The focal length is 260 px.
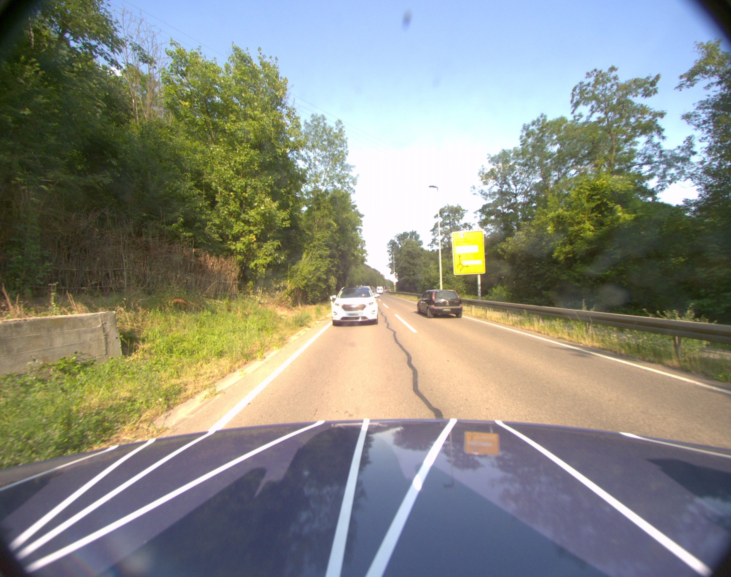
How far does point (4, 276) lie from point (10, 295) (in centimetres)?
36

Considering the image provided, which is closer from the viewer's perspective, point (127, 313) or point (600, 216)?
point (127, 313)

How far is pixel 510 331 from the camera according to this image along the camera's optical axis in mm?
9346

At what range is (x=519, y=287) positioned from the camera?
15.8 metres

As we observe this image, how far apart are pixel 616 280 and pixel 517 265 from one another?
567 cm

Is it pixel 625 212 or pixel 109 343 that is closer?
pixel 109 343

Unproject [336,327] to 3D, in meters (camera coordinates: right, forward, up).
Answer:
(-1.26, 10.66, -1.51)

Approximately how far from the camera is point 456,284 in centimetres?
3279

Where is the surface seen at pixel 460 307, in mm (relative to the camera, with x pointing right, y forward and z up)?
(3196, 8816, -551)

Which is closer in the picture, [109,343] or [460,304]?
[109,343]

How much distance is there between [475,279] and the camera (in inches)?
1532

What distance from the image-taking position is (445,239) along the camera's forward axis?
4358 cm

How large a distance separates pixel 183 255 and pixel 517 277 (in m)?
16.8

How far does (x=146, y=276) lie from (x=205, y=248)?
474cm

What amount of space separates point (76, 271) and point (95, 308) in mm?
988

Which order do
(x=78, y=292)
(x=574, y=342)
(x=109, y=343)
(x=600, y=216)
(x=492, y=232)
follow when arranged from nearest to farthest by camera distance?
(x=109, y=343), (x=78, y=292), (x=574, y=342), (x=600, y=216), (x=492, y=232)

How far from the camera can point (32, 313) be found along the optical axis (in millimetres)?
4498

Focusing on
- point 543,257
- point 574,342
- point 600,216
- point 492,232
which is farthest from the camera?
point 492,232

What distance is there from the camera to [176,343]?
6133 mm

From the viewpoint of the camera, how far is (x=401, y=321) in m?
12.6

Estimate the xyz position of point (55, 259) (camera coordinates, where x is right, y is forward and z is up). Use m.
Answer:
(-6.35, 5.23, 0.65)

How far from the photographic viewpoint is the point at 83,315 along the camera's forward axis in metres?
5.15

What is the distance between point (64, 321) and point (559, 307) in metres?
17.1
